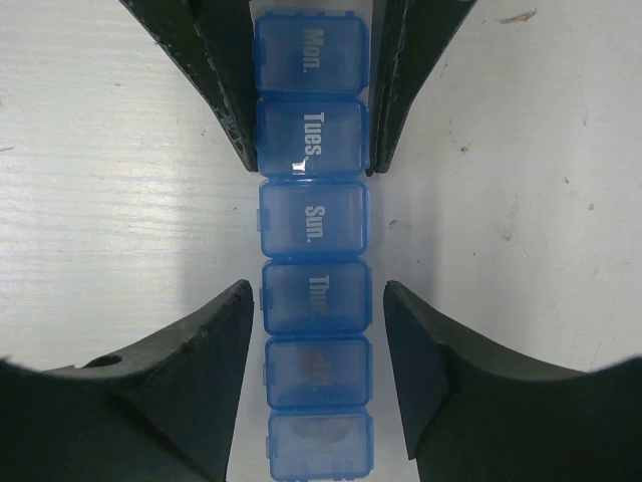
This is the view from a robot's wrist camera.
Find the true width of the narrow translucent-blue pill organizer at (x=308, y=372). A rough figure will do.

Around 0.03 m

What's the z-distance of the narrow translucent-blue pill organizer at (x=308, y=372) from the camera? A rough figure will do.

Around 0.14 m

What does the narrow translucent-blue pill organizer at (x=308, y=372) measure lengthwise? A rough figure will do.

Around 0.04 m

